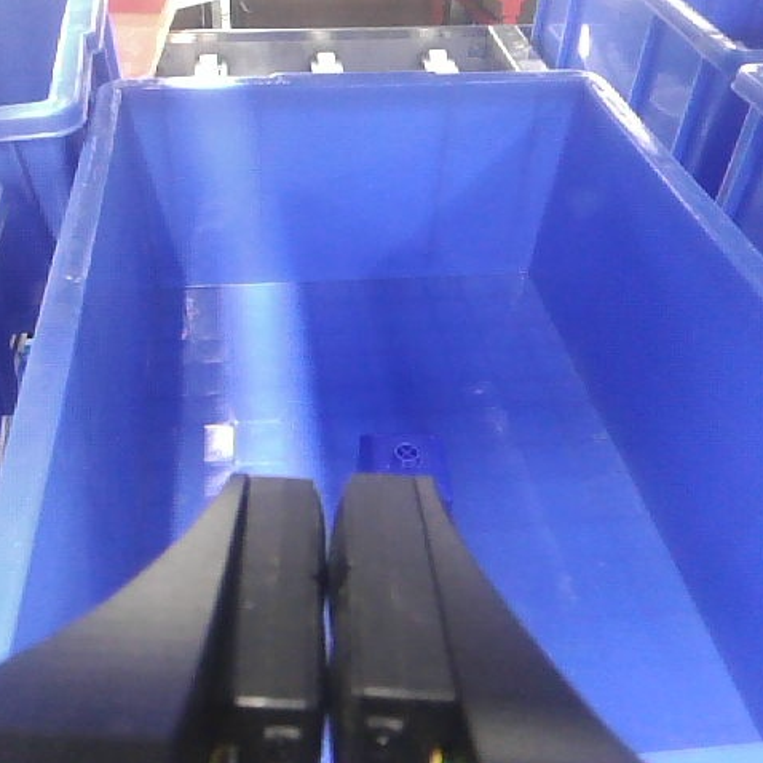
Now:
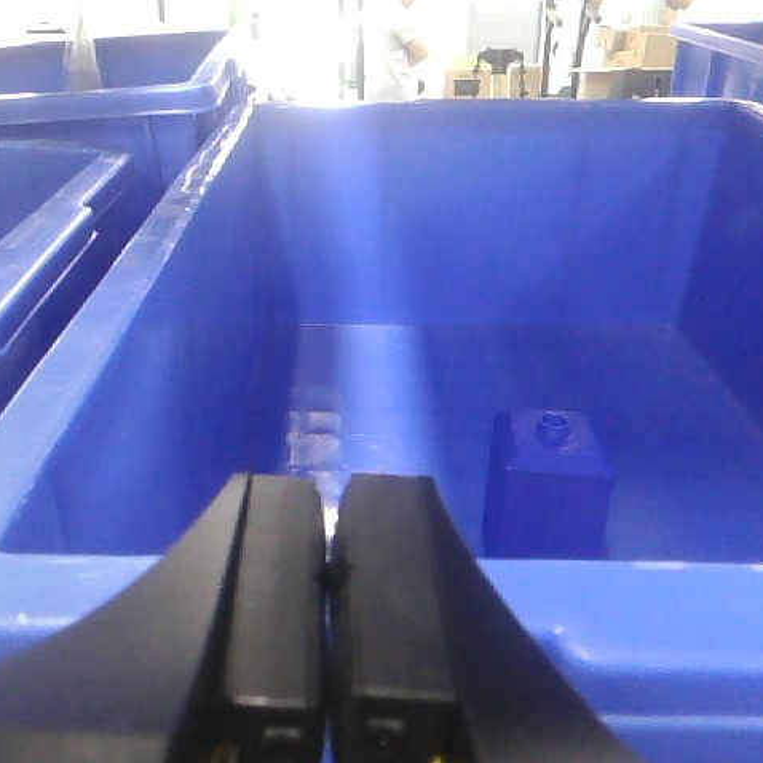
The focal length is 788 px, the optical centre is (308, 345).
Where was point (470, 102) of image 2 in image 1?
[337, 78]
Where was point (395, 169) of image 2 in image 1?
[268, 146]
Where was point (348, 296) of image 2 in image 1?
[231, 260]
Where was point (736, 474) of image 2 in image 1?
[563, 438]
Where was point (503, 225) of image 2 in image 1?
[373, 193]
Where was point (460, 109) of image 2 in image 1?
[328, 85]
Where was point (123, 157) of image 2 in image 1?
out of view
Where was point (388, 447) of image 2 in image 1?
[278, 432]
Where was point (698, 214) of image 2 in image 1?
[548, 177]
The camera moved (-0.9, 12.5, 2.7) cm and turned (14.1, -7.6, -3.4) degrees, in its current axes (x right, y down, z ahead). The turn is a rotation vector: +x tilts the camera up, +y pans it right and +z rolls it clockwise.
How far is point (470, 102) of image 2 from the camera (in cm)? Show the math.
Match in image 1: (337, 78)
Lens distortion: small
With the camera's turn undone = (337, 78) rotated by (-14.1, 7.6, 3.4) degrees = (449, 284)
Parallax in y = 284 − 102 = 182 px
Pixels from centre = 284 − 345 = -61 px
Depth = (focal length × move down − pixels from centre × move ahead) ÷ parallax = (788 × 12.5 − (-61) × 2.7) ÷ 182 = (9850 − (-164.7)) ÷ 182 = 10014.7 ÷ 182 = 55.0 cm
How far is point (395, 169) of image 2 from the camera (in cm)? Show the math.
Match in image 1: (268, 146)
Lens distortion: small
With the camera's turn undone = (268, 146) rotated by (-14.1, 7.6, 3.4) degrees = (379, 345)
Parallax in y = 345 − 169 = 176 px
Pixels from centre = 345 − 345 = 0 px
Depth = (focal length × move down − pixels from centre × move ahead) ÷ parallax = (788 × 12.5 − 0 × 2.7) ÷ 176 = (9850 − 0) ÷ 176 = 9850 ÷ 176 = 56.0 cm
